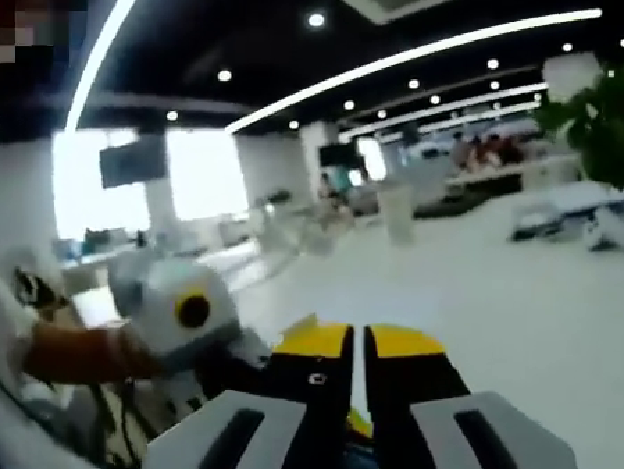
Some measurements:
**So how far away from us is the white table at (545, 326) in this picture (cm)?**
That's 20.3 cm.

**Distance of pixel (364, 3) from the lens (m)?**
The depth is 2.204 m.

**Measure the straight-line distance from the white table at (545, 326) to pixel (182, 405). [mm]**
Approximately 304 mm.

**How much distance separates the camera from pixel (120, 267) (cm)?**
About 17.6 cm from the camera.

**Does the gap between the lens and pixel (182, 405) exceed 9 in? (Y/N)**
N.

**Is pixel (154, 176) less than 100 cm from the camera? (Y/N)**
N.

